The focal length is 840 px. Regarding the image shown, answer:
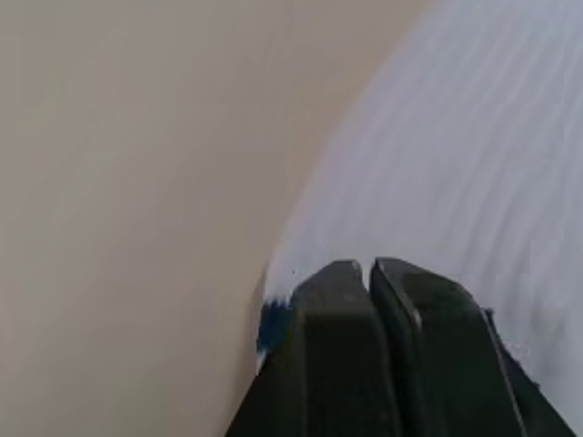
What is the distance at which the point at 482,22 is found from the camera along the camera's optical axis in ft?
0.49

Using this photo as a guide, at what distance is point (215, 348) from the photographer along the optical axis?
0.12 metres

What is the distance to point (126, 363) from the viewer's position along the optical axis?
117 millimetres

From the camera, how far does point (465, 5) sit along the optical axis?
16.0 cm

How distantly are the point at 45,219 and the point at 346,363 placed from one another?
0.07 m

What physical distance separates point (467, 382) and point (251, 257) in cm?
6.1

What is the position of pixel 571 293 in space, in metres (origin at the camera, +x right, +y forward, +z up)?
(0.039, 0.120, -0.011)

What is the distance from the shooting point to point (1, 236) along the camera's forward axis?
0.13m

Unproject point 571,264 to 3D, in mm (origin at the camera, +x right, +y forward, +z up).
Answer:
(40, 121, -6)

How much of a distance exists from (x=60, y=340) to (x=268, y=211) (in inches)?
1.40

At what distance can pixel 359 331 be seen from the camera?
7.5 cm

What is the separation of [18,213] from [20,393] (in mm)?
30

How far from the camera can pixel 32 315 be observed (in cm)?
12.1

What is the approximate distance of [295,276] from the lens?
12.2cm

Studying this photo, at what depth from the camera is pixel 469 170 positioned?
129 millimetres

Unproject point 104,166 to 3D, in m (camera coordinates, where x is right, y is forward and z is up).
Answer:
(-0.030, 0.136, 0.008)

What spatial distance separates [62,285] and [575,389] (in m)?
0.07
